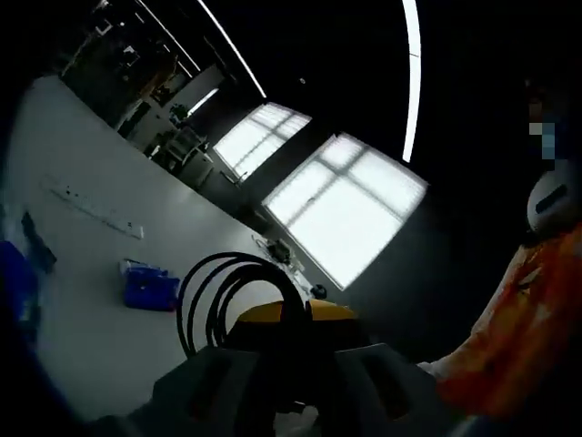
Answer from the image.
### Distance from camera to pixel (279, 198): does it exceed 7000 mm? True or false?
false

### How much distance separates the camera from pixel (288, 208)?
279.2 cm

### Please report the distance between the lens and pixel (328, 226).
247.5 cm

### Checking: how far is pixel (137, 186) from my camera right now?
48.4 cm

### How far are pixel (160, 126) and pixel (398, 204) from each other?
359.4 cm

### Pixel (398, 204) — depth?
222.5 cm

